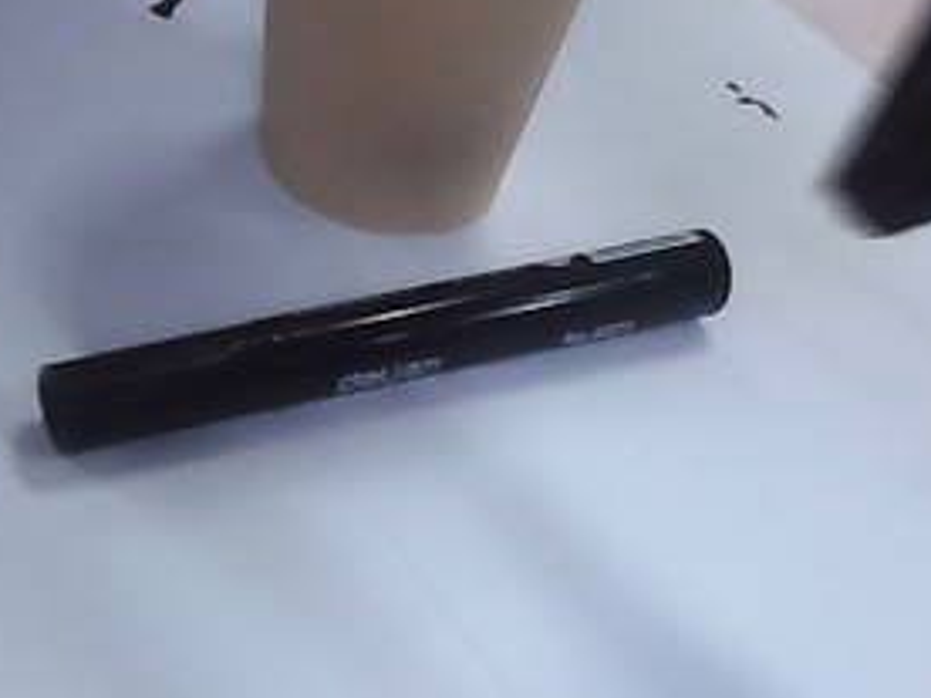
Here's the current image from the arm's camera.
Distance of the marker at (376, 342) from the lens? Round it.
That's 27 centimetres.
